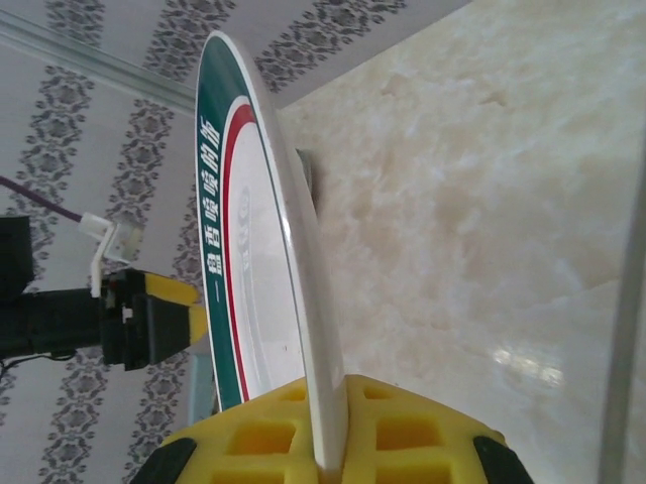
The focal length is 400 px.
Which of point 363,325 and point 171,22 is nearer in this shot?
point 363,325

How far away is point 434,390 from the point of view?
31.8cm

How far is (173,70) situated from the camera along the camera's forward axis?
0.664 m

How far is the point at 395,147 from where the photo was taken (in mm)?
429

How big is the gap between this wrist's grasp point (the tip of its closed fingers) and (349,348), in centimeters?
33.7

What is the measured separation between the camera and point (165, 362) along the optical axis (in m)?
0.752

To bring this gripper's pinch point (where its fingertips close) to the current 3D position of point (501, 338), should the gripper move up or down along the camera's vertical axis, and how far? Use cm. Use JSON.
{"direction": "down", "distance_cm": 3.0}

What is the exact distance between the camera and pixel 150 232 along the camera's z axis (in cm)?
73.1

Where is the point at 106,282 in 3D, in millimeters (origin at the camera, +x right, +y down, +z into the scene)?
(-214, 36, 389)

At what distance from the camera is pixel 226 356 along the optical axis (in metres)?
0.210

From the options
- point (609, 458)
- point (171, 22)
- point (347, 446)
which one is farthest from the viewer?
point (171, 22)

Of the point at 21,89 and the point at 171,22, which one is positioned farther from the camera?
the point at 21,89

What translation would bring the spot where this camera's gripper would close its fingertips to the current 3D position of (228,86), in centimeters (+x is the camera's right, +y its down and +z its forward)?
(-3.3, -9.1, 4.3)

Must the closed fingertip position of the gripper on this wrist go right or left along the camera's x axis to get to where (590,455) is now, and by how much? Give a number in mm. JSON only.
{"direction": "right", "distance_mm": 149}

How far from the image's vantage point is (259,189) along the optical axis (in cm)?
15.3

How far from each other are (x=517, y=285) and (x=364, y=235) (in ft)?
0.624

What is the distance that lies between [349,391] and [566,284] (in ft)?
0.744

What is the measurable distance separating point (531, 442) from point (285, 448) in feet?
0.790

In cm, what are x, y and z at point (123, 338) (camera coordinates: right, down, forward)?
(-17.5, 8.1, 34.5)

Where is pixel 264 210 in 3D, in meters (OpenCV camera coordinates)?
(-0.023, -0.014, 0.154)

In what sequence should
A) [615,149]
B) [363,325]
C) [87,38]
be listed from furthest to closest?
1. [87,38]
2. [363,325]
3. [615,149]

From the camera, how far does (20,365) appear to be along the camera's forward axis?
637 mm

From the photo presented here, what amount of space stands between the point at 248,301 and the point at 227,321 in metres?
0.031

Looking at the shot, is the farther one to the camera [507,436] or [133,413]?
[133,413]

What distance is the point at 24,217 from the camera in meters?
0.336

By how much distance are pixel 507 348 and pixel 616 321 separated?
0.230ft

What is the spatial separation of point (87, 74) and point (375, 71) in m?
0.498
